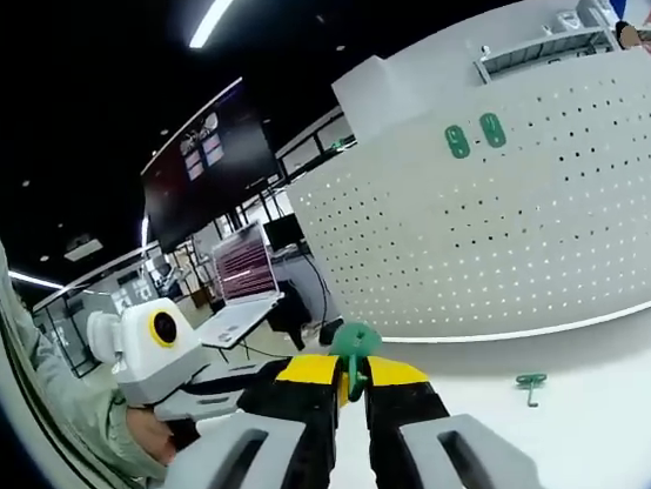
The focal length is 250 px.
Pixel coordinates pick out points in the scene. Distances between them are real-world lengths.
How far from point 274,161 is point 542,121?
0.583 meters

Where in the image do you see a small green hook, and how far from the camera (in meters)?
(353, 345), 0.118 meters

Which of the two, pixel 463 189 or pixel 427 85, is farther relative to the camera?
pixel 427 85

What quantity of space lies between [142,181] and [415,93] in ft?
9.036

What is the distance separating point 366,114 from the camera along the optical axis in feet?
8.674

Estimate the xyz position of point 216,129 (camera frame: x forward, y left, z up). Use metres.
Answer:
(0.635, 0.330, 0.336)

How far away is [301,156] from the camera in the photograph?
4.525 meters

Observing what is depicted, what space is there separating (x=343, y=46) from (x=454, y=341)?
2.864m

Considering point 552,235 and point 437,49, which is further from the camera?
point 437,49

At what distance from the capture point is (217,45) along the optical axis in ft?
4.909

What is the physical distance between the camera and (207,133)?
25.45 inches

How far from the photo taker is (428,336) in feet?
1.344

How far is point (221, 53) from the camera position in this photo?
162.6 centimetres

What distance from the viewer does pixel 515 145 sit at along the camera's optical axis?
0.218m

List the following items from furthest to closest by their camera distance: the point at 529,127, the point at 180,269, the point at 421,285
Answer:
the point at 180,269
the point at 421,285
the point at 529,127

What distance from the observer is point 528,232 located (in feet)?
0.800

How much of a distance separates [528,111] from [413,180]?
0.193 meters

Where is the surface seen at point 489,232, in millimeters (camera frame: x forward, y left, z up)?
(282, -218, 16)
